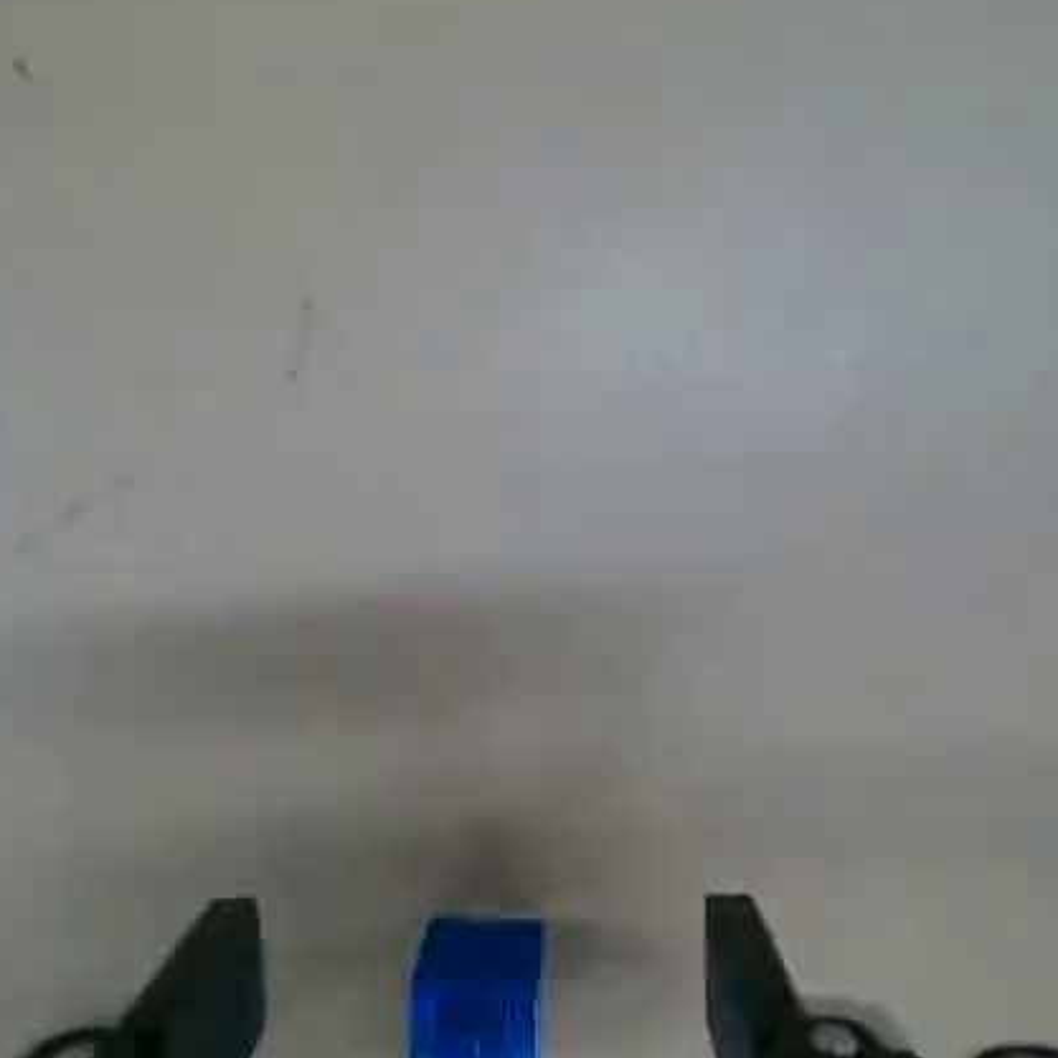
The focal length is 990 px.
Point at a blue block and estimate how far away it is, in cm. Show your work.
Location: (475, 980)
Edges: (411, 1030), (540, 1035)
Size in the image = √((540 - 411)² + (1035 - 1030)²) = 129 px
Physical size ≈ 2.8 cm
Depth = focal length × physical size / size in the image = 990 × 2.8 / 129 = 21.5 cm
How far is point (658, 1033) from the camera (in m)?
0.259
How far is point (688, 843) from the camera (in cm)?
25.4
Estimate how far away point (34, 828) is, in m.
0.257
